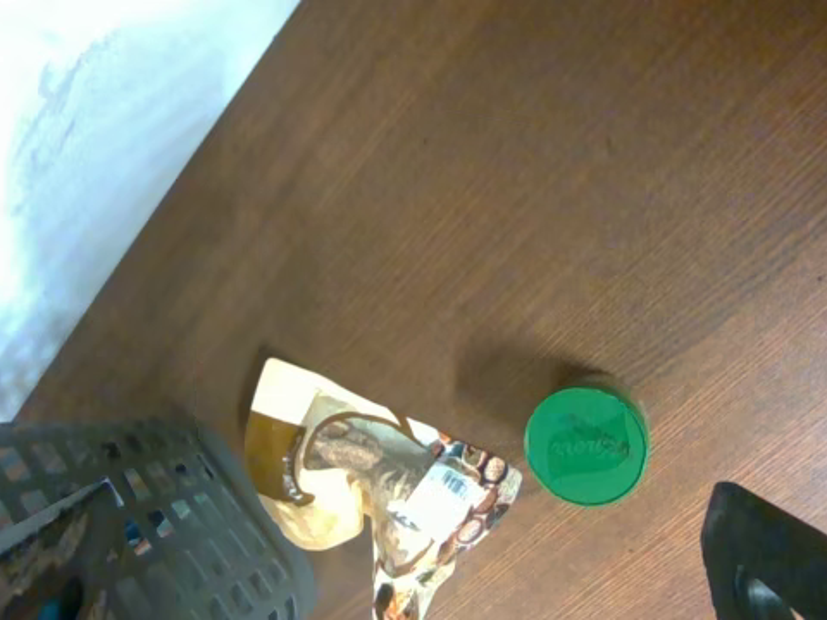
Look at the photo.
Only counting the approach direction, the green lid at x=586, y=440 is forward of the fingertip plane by 7.0 in.
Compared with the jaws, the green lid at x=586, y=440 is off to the right.
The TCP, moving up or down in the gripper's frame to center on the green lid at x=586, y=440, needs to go 4.8 in down.
